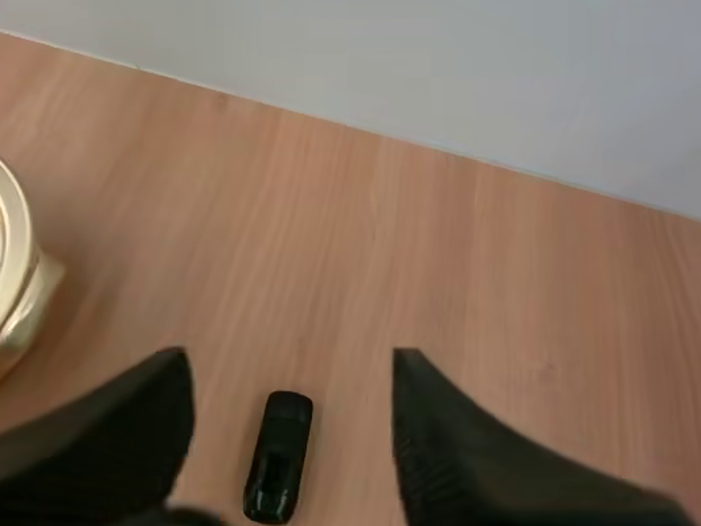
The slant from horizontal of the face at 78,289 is 0°.
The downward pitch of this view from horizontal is 62°.
